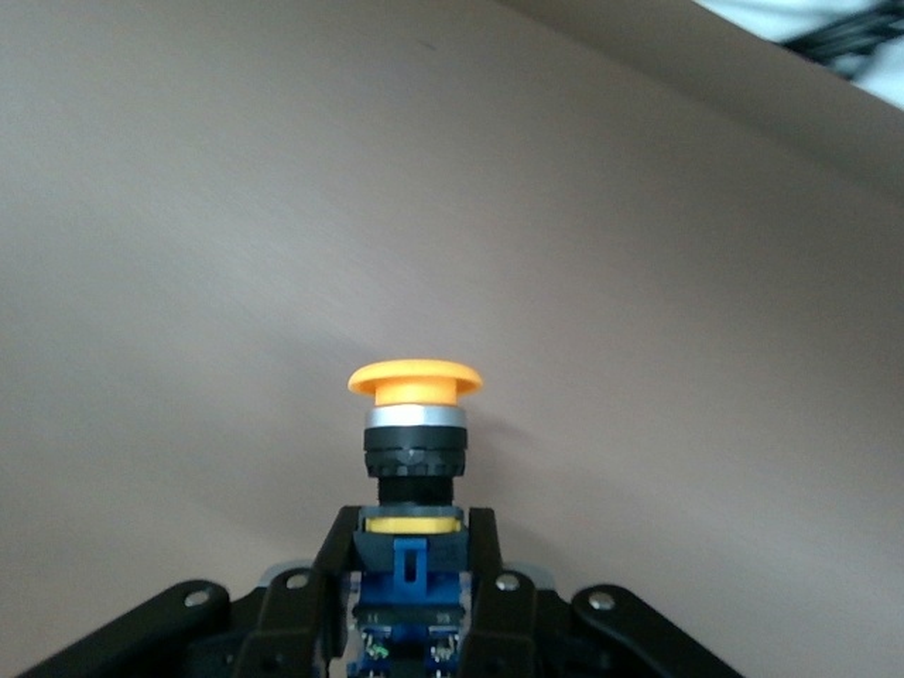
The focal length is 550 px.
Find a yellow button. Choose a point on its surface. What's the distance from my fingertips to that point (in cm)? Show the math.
Where the fingertips would meet: pixel (419, 540), depth ≈ 16.4 cm
Yellow button: pixel (397, 382), depth ≈ 14.2 cm
Ahead = object depth - fingertip depth = 14.2 - 16.4 = -2.2 cm
Right of the fingertips ≈ -0.4 cm
Down from the fingertips ≈ -4.9 cm
Straight-line distance = sqrt(ahead^2 + right^2 + down^2) = sqrt((-2.2)^2 + (-0.4)^2 + (-4.9)^2) = 5.4 cm
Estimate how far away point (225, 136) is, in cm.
23.0
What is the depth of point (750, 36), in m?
0.24
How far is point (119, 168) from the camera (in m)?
0.23
